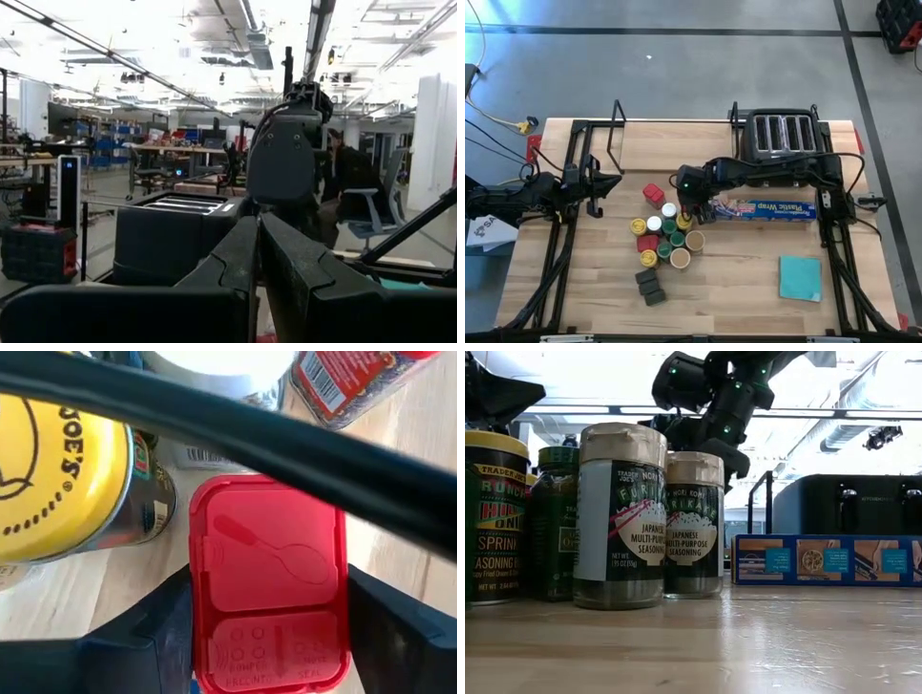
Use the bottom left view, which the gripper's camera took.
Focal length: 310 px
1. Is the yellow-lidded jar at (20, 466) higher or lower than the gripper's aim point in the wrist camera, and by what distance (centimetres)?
up by 4.6
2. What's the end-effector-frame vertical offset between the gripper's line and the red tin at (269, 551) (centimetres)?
up by 2.1
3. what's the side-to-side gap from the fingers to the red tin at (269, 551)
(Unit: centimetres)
left by 0.3
